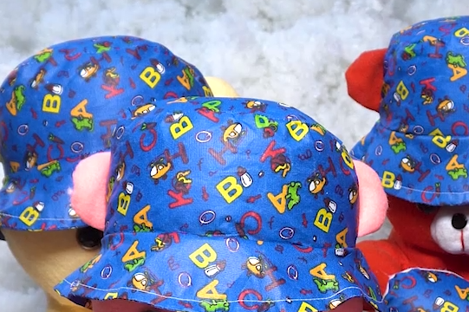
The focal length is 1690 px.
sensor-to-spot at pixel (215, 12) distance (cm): 155
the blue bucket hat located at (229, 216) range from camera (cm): 87
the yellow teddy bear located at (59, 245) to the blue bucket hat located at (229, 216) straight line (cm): 24
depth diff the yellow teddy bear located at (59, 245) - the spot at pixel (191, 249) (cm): 21
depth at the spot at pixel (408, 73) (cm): 116
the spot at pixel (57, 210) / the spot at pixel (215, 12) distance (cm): 56
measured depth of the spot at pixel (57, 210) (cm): 103
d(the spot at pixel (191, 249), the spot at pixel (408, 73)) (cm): 34
